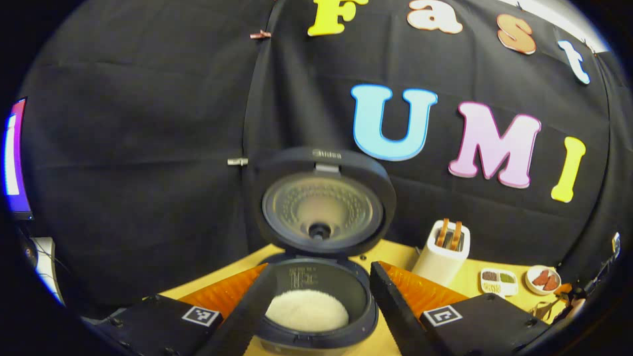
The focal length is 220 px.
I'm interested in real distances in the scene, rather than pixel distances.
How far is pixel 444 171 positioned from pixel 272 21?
1207 millimetres

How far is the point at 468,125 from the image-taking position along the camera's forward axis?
595 mm

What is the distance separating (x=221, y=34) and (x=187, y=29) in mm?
183

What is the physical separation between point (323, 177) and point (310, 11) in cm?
109.5

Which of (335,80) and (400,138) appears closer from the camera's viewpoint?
(400,138)

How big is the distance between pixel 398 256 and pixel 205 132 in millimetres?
921

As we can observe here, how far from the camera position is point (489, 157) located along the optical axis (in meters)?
0.568

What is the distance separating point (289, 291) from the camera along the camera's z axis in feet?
1.354

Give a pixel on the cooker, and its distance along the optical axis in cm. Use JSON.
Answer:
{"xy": [317, 318], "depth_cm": 34.3}

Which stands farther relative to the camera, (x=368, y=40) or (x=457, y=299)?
(x=368, y=40)

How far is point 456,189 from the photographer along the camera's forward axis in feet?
2.112

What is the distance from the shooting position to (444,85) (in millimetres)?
615

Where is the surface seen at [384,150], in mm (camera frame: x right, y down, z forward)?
(251, -116, 758)

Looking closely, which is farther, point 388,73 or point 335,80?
point 335,80

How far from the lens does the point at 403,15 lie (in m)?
0.612

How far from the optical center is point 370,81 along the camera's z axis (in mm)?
748

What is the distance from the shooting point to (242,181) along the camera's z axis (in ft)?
3.374

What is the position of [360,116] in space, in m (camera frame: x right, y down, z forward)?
(0.173, -0.273, 0.789)
